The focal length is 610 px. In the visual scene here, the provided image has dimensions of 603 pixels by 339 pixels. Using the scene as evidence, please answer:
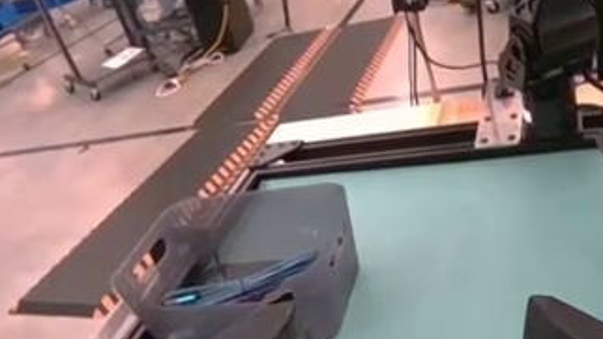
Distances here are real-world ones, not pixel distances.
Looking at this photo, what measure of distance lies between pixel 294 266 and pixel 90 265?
2225 mm

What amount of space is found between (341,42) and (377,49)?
388mm

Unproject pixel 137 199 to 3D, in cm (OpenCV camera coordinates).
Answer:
(-77.7, 14.9, 299.8)

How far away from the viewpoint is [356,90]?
3.304 m

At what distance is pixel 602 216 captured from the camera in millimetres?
535

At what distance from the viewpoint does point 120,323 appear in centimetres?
59.8

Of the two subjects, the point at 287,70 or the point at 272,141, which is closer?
the point at 272,141

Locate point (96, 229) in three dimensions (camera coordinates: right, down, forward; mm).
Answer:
(-927, 278, 2856)

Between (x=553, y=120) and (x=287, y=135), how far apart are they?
38.7 centimetres

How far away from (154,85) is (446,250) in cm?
420.6

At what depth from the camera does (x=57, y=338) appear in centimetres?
219.8

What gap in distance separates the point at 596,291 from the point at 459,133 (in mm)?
309

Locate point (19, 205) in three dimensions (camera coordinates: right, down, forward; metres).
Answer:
(-1.492, 0.197, 3.381)

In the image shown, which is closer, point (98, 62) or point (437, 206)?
point (437, 206)

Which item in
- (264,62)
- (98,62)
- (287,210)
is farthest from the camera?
(98,62)

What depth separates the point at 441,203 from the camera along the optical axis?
0.633m

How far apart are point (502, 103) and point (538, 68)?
0.449 ft

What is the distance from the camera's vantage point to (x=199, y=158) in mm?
3187

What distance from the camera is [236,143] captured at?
10.494ft

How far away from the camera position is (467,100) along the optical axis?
801mm

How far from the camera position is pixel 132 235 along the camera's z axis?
271.3 cm

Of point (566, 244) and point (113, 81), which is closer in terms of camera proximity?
point (566, 244)

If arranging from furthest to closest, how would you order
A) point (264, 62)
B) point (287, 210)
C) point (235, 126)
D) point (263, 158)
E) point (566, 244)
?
point (264, 62)
point (235, 126)
point (263, 158)
point (287, 210)
point (566, 244)
